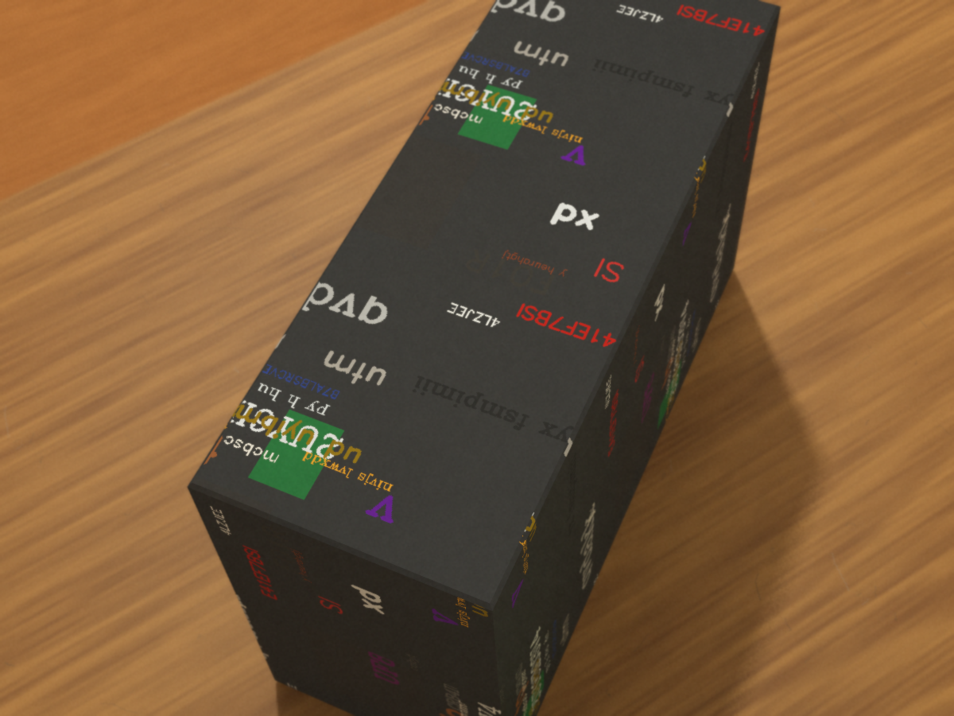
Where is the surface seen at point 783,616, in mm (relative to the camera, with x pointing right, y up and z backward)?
(74, -62, -336)

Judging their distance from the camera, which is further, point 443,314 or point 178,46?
point 178,46

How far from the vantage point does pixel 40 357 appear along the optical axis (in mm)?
388

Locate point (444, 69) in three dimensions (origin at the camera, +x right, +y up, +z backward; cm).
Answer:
(-1.0, 9.1, -44.3)

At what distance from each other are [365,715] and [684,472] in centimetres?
10.2

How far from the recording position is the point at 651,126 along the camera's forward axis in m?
0.29

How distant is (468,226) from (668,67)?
0.200ft

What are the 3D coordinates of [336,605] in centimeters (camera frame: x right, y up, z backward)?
(-2.7, -4.8, -26.9)

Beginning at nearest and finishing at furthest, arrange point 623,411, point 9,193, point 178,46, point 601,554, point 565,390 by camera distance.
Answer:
point 565,390, point 623,411, point 601,554, point 9,193, point 178,46

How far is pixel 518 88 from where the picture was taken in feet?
0.99

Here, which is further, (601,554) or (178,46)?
(178,46)

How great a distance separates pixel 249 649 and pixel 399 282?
0.372ft

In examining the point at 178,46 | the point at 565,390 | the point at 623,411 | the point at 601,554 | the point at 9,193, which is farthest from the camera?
the point at 178,46

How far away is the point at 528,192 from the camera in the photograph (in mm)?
286

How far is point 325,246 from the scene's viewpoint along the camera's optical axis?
15.97 inches

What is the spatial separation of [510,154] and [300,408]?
7.3 centimetres

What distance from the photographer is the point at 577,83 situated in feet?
0.99

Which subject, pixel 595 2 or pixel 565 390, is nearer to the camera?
pixel 565 390

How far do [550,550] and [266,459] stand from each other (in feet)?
0.19

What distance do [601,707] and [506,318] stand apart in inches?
4.28

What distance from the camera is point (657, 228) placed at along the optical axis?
279 millimetres

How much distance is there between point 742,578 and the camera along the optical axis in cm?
34.2

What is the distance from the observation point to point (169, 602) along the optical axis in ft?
1.13
